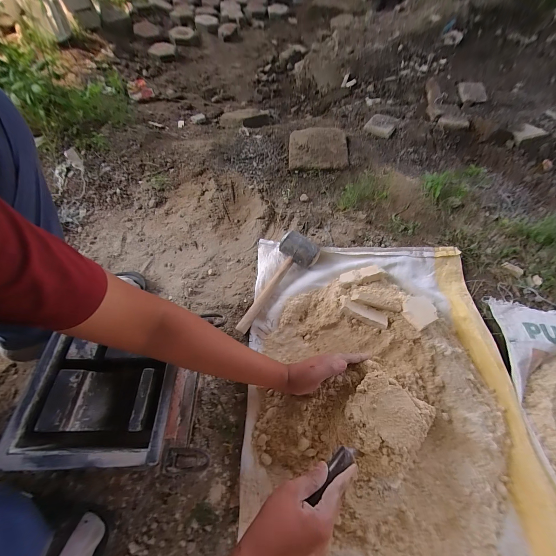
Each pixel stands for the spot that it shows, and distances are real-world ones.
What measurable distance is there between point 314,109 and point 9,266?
1.617 meters

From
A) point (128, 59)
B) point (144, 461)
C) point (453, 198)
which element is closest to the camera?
point (144, 461)

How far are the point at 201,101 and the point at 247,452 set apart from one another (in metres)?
1.839

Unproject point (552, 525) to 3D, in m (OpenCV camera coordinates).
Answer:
(0.436, 0.392, 0.372)

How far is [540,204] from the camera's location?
768mm

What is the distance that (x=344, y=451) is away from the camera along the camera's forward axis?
0.350 metres

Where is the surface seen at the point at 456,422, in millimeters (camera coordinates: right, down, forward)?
(333, 271, 440)

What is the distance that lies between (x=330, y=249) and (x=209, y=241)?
355 mm

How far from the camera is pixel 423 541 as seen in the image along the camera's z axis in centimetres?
37.4

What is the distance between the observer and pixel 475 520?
0.371 m

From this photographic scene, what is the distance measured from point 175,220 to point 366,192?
61.5 centimetres

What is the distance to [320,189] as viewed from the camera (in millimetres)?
781

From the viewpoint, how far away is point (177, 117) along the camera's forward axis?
4.578 ft

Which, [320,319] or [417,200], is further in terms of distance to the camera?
[417,200]

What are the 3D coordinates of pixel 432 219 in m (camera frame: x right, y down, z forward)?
(0.464, -0.176, 0.706)

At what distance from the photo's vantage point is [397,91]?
118.3cm

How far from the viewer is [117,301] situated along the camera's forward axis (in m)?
0.271

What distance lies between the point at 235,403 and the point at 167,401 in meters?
0.152

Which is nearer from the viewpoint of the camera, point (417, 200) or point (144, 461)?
point (144, 461)

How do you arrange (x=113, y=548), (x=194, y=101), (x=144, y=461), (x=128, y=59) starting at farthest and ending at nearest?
(x=128, y=59)
(x=194, y=101)
(x=113, y=548)
(x=144, y=461)

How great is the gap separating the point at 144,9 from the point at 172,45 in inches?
15.59

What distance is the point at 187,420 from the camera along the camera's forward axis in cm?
45.8

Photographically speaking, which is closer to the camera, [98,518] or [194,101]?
[98,518]
